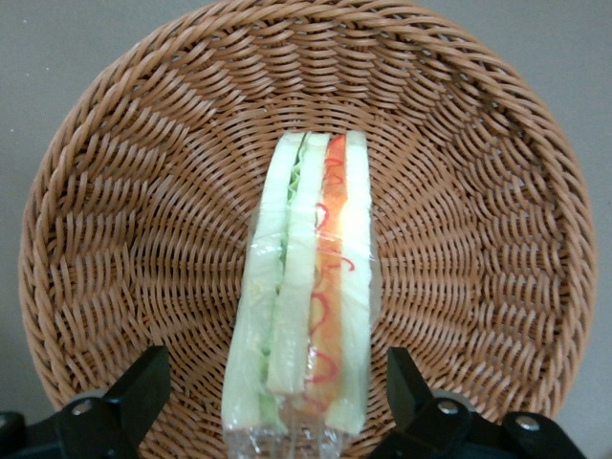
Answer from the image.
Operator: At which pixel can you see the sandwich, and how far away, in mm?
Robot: (310,286), 141 mm
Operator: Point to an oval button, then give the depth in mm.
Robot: The camera can't see the oval button from here.
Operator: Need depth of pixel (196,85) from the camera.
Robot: Approximately 197 mm.
